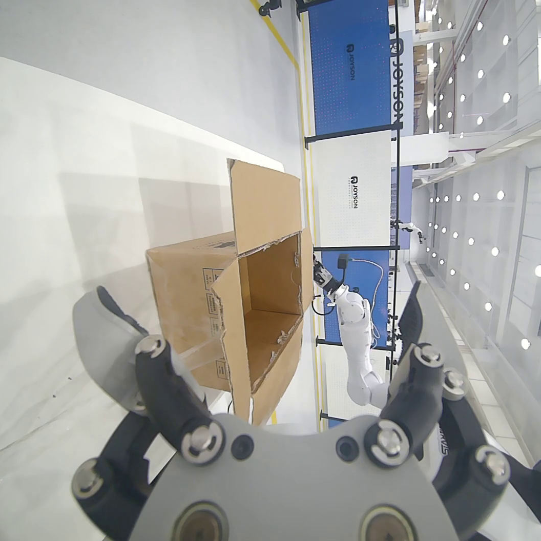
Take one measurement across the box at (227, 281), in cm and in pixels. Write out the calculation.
Real span: about 35.2 cm
Opposite edges: (205, 386), (253, 165)
Span in the image = sqrt((253 - 205)^2 + (386 - 165)^2) = 226 px
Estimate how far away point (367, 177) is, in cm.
301.0
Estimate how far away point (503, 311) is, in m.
5.159
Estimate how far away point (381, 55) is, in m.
2.649
